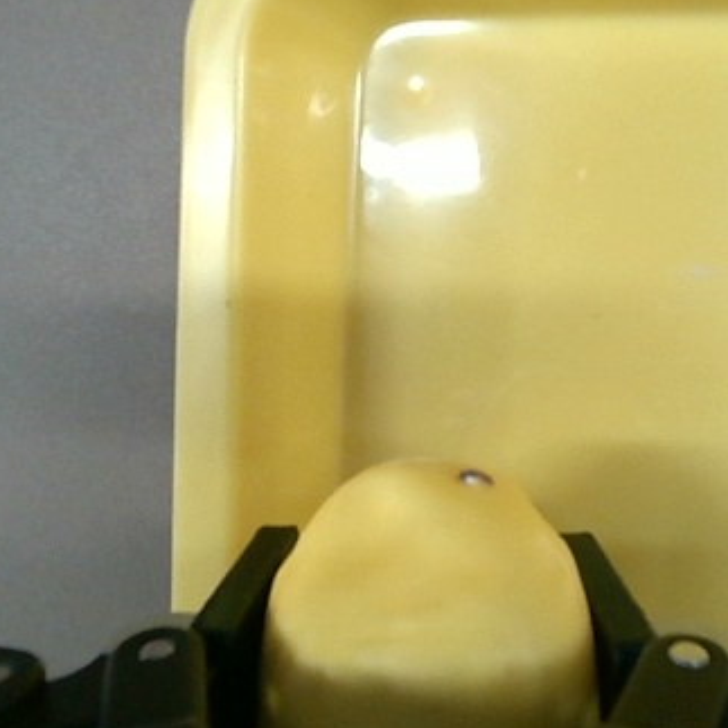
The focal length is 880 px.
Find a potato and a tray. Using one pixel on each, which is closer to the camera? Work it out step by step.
Potato: pixel (429, 636), depth ~ 11.5 cm
Tray: pixel (720, 181), depth ~ 18.0 cm
Compare the depths: 11.5 < 18.0
Answer: potato
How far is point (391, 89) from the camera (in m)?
0.201
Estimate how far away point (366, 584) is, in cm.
12.4
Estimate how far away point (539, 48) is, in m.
0.190
